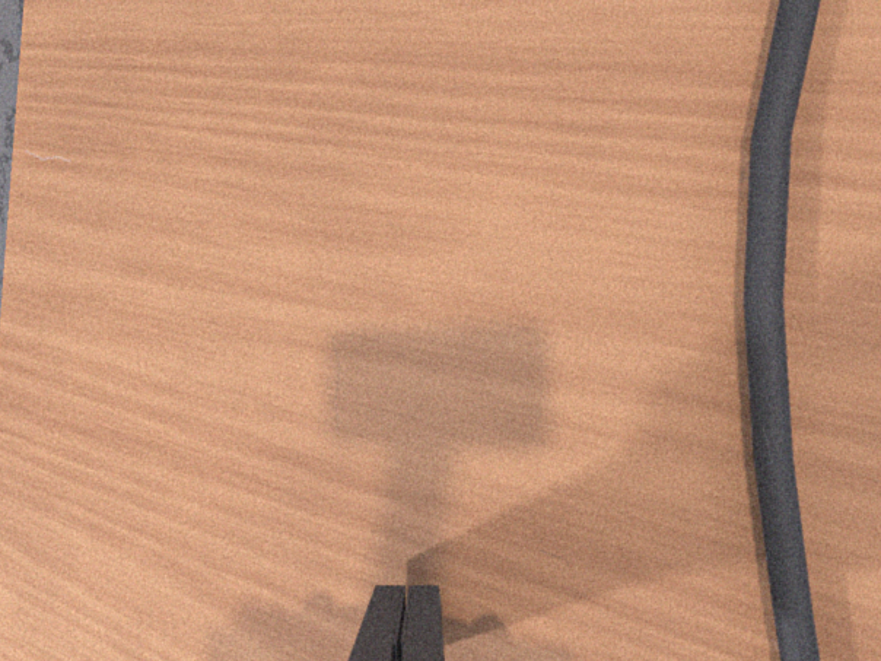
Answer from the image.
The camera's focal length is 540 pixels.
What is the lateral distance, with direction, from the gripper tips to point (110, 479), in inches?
3.9 in left

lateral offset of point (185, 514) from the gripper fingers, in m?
0.070 m left

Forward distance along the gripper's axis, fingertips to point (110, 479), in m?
about 0.041 m

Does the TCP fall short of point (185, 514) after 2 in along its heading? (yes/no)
no

